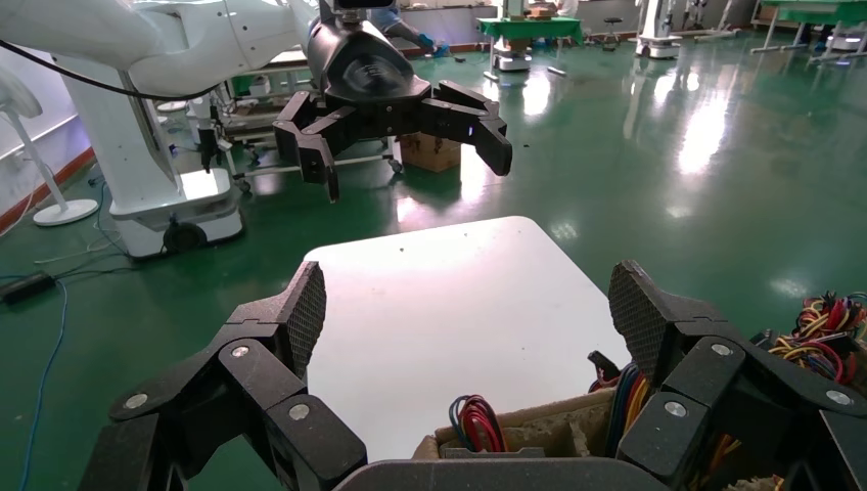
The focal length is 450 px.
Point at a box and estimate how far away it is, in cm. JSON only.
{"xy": [428, 152], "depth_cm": 311.6}
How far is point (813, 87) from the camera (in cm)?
476.2
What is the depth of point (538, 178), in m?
3.05
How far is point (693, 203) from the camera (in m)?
2.70
